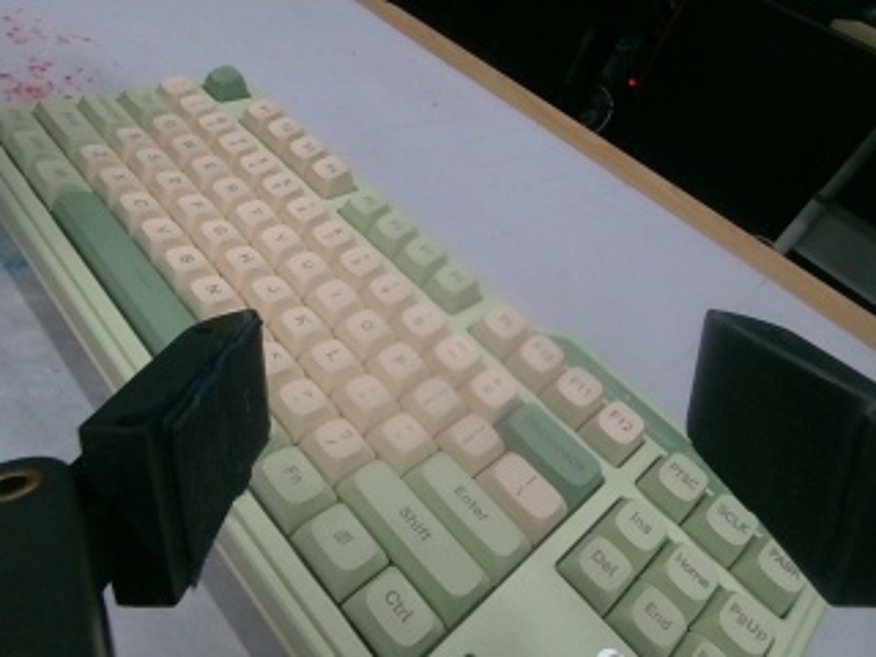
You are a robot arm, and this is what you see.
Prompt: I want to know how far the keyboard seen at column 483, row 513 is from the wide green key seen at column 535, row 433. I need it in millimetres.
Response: about 36 mm

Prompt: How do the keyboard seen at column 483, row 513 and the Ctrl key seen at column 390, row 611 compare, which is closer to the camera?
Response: the Ctrl key

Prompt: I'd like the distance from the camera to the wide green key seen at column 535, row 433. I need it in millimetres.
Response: about 200 mm

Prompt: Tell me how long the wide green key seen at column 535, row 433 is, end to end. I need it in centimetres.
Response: about 3.6 cm

